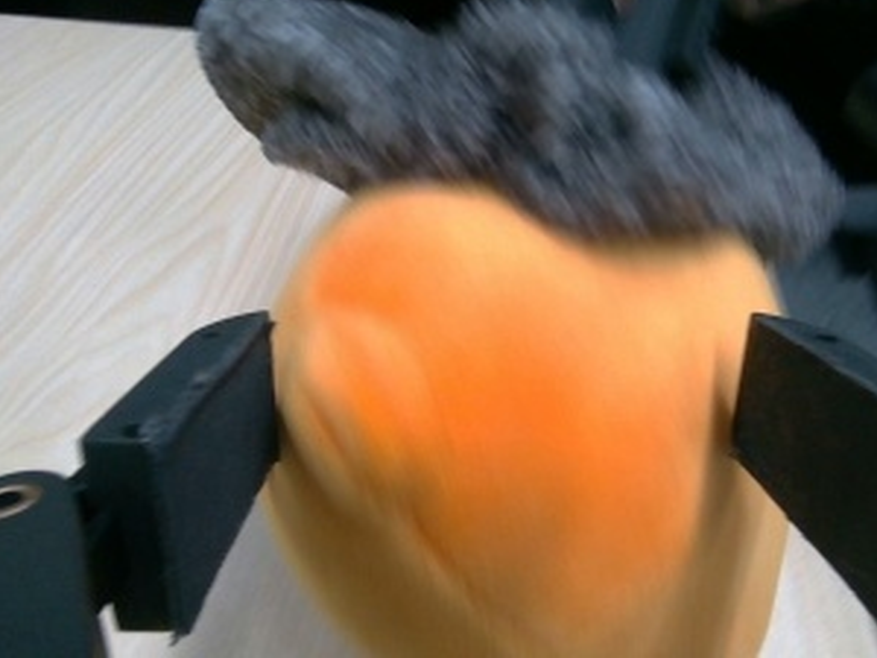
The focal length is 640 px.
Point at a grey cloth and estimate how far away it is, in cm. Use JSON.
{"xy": [504, 100], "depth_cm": 11.3}
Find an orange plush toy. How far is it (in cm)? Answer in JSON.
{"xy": [521, 513], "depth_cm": 8.4}
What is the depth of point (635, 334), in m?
0.109
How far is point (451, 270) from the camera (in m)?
0.105
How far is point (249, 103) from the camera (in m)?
0.131
